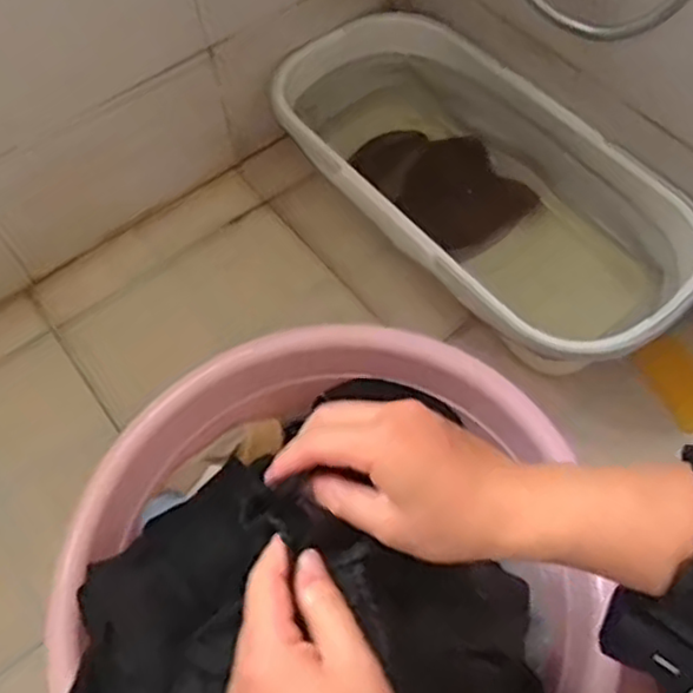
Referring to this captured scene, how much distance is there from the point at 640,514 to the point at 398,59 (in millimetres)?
744

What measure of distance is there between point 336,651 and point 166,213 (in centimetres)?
74.6

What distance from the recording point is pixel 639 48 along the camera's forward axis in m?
0.726

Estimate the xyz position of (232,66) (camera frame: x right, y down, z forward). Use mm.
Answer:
(-140, -343, 924)

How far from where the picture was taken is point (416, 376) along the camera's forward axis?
0.697m

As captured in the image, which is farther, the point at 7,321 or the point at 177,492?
the point at 7,321

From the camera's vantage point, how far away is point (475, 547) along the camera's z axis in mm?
390

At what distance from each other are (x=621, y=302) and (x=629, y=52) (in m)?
0.263

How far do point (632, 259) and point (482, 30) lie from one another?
0.319 meters

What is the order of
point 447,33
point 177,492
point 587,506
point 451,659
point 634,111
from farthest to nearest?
point 447,33, point 634,111, point 177,492, point 451,659, point 587,506

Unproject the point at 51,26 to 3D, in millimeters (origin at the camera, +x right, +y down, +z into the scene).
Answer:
(-278, -301, 712)

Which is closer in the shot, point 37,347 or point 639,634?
point 639,634

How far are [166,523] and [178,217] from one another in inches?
20.18

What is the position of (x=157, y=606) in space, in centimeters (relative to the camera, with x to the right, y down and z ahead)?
(-12.4, 16.9, 53.9)

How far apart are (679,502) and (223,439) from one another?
1.434 feet

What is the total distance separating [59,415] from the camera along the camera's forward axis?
883 mm

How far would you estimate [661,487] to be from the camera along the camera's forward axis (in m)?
0.376

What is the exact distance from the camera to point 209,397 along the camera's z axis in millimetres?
684

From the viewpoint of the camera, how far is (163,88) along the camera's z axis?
0.863 meters

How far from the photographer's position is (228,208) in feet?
3.308

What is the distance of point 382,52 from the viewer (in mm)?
963

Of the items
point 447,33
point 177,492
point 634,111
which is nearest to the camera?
point 177,492

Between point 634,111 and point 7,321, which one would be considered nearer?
point 634,111
